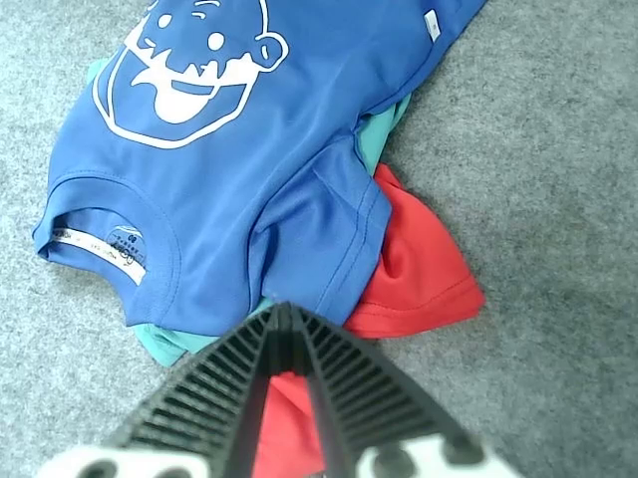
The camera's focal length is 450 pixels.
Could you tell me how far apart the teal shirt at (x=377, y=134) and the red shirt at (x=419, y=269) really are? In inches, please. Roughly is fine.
3 in.
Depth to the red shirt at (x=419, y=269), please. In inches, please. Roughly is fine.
10 in.
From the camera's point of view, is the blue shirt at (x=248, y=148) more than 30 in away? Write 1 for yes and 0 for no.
0
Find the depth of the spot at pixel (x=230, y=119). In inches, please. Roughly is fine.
11 in.
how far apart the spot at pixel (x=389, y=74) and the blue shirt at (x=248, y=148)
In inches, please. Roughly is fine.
4 in.
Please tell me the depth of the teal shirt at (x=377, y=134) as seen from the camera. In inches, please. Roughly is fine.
10 in.
